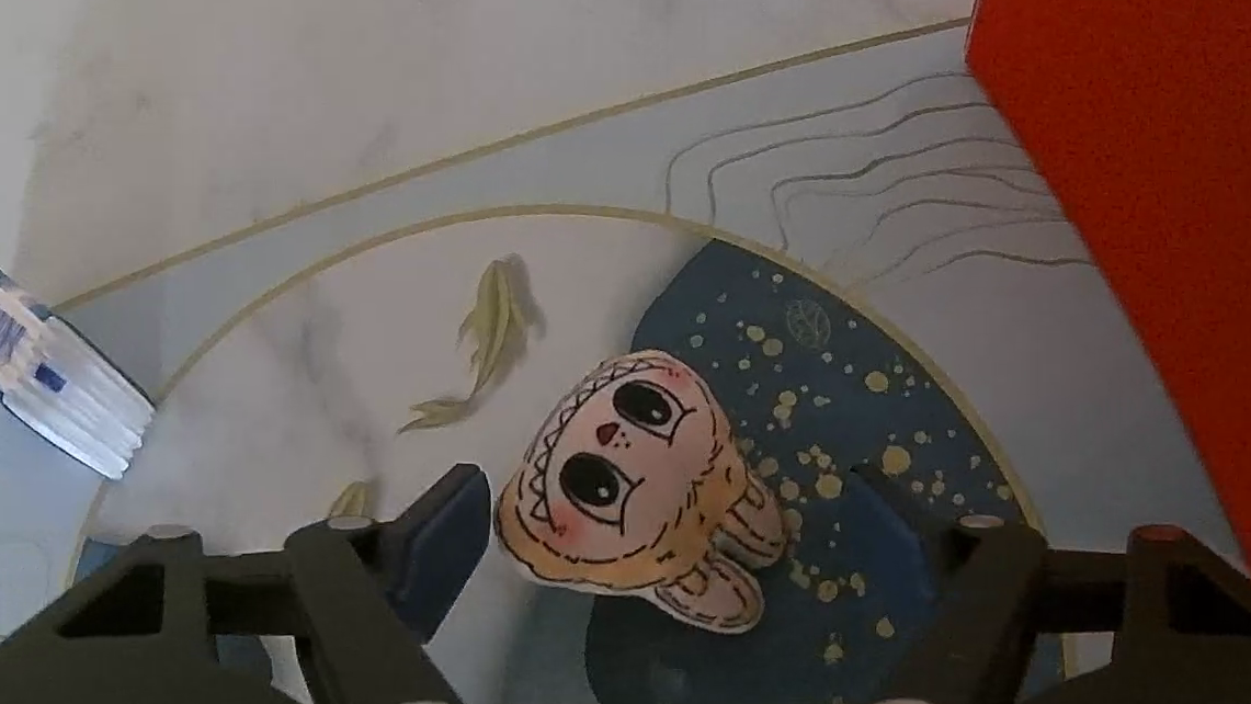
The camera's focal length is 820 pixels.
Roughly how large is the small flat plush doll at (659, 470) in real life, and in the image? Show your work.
Real size ≈ 4.7 cm
Edge pixels: (622, 597), (690, 367)
Apparent size = sqrt((690 - 622)^2 + (597 - 367)^2) = 240 px
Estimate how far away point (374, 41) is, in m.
0.265
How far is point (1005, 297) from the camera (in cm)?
19.8
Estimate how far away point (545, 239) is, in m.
0.216
